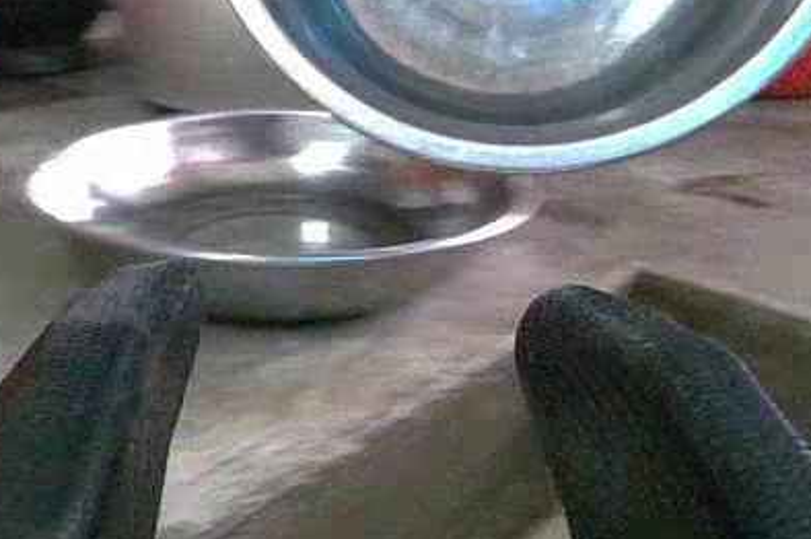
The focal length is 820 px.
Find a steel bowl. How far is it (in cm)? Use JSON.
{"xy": [305, 221], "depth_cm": 30.9}
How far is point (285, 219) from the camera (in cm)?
31.0
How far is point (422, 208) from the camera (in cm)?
30.2
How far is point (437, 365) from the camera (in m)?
0.22
